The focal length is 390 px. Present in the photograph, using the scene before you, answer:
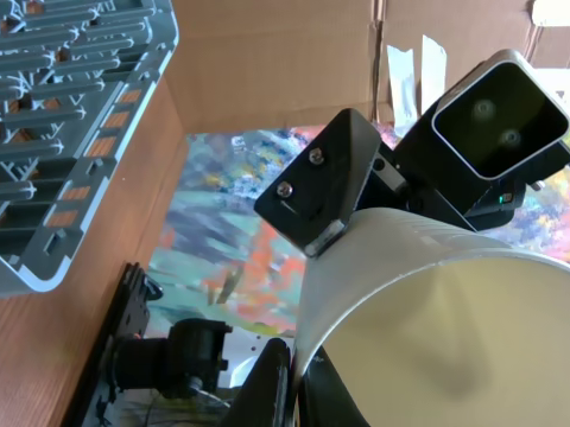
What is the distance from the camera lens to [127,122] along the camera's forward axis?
17.21 inches

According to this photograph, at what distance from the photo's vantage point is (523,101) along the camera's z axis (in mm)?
161

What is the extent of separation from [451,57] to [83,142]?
708 millimetres

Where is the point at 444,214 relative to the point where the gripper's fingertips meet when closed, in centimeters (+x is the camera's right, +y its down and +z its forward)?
(7.5, -3.4, 8.6)

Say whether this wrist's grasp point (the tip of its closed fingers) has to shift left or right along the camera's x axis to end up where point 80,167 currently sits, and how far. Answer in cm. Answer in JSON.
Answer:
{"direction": "left", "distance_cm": 20.5}

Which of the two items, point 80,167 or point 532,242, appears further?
point 532,242

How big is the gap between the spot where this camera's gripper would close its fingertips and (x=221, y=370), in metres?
0.393

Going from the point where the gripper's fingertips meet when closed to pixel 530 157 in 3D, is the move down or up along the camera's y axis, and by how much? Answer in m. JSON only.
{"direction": "up", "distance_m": 0.059}

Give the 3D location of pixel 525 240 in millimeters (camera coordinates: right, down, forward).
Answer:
(712, 79, 1118)

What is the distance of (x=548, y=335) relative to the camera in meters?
0.102

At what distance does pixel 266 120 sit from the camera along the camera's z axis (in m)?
0.892

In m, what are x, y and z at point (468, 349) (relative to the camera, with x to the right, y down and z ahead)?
(0.058, 0.043, 0.120)

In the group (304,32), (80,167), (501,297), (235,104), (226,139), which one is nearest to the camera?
(501,297)

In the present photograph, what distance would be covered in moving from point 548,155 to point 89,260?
504mm

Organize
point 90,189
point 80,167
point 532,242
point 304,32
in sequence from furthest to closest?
point 532,242
point 304,32
point 80,167
point 90,189

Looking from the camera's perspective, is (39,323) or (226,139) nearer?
(39,323)

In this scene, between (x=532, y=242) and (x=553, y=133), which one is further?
(x=532, y=242)

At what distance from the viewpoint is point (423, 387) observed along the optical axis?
0.400ft

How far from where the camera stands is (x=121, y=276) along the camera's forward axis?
0.574 metres

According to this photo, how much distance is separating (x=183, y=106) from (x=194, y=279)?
0.598 m

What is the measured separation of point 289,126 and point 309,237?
0.798 metres

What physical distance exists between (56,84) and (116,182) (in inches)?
7.29

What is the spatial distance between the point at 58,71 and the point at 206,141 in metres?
0.506

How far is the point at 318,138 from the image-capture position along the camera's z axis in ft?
0.542

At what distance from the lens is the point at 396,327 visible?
131mm

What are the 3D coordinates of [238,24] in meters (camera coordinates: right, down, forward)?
(-0.091, -0.369, 0.751)

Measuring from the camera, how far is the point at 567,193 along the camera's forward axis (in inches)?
39.73
